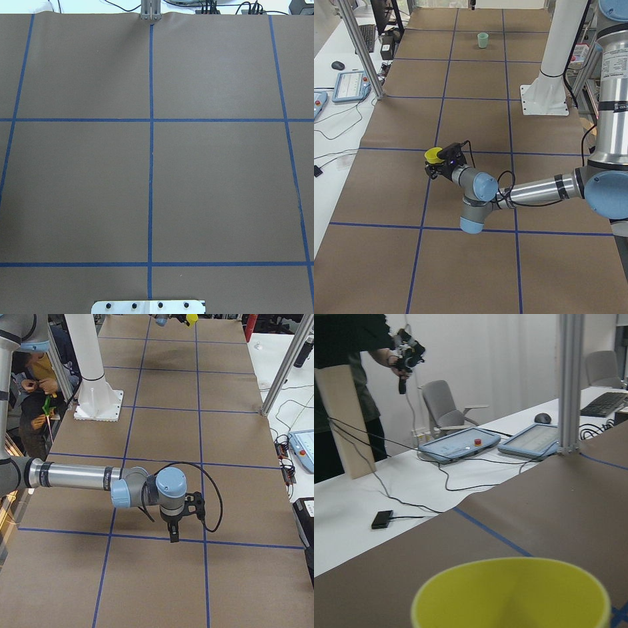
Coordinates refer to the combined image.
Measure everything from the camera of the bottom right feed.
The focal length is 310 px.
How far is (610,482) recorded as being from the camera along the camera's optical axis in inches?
27.90

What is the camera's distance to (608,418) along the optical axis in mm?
1370

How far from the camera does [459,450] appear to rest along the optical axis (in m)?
1.191

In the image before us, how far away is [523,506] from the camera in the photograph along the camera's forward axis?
0.669 meters

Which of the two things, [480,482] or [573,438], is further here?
[480,482]

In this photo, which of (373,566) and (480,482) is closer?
(373,566)

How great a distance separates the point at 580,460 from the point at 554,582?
71.0 centimetres

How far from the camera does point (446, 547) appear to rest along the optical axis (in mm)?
578

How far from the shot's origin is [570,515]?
61.8 cm

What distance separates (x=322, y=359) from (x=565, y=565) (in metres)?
0.984

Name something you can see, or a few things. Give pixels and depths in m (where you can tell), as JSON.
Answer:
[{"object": "pale wall", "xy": [498, 357]}, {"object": "long white desk", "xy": [325, 543], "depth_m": 0.796}, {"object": "grey office chair", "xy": [441, 410]}]

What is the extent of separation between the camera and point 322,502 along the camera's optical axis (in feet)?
3.239

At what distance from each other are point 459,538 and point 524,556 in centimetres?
13.4

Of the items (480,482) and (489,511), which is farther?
(480,482)

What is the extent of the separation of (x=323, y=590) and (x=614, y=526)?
1.709 ft

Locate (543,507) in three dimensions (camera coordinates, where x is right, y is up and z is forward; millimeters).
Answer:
(155, -78, 654)

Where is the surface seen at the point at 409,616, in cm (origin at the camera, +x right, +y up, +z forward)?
(-8.9, -21.0, 45.2)

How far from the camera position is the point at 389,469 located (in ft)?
3.779
